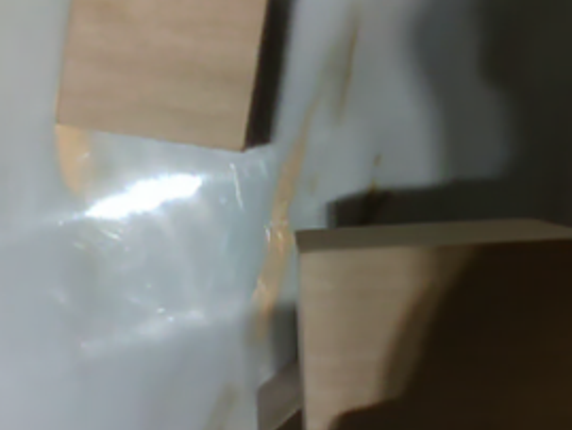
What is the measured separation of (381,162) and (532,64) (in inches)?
2.19

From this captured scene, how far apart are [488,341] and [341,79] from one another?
5.82 inches

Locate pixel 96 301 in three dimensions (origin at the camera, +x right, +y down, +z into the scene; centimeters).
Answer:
(-6.0, 2.7, 30.6)

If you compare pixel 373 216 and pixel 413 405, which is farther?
pixel 373 216

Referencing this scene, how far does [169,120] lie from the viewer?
0.255m

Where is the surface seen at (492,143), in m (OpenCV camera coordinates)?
(0.065, -0.022, 0.303)

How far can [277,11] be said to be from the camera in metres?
0.301

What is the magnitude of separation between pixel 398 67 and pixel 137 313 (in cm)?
11.4

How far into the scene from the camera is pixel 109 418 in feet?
1.010

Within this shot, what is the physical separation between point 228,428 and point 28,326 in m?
0.072

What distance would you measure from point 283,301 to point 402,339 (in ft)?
0.451

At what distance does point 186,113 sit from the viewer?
0.255 m

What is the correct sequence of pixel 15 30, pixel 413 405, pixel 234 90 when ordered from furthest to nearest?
pixel 15 30 → pixel 234 90 → pixel 413 405

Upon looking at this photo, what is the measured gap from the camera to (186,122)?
25.5 cm

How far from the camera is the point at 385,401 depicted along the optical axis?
17.1 cm

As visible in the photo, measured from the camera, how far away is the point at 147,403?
0.308 metres

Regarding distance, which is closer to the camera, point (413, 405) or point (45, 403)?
point (413, 405)

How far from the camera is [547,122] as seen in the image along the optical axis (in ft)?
0.994

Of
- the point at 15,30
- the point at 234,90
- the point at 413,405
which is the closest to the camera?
the point at 413,405

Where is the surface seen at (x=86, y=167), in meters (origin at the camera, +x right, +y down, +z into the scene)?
(-0.063, -0.015, 0.303)

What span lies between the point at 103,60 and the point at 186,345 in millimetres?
99

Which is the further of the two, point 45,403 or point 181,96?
point 45,403

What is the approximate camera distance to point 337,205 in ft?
0.997
